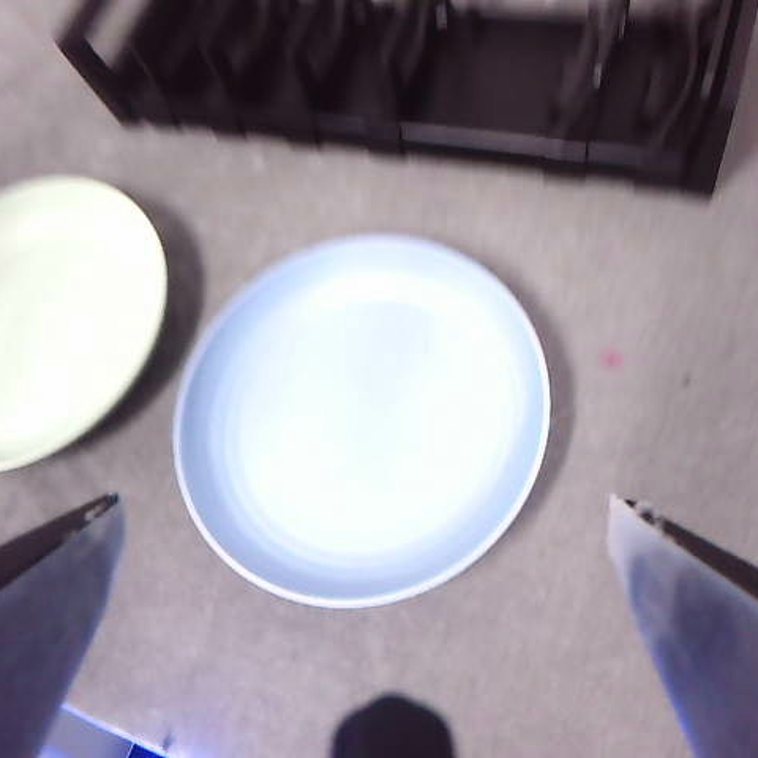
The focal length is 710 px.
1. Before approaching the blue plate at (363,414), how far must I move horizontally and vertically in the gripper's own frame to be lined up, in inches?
0.4 inches to the left and 3.4 inches down
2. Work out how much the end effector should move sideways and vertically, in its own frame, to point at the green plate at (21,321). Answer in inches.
9.3 inches to the left and 2.5 inches down
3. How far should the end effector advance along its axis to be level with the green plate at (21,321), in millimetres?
334 millimetres
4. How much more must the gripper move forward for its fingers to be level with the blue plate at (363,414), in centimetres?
23.8 centimetres
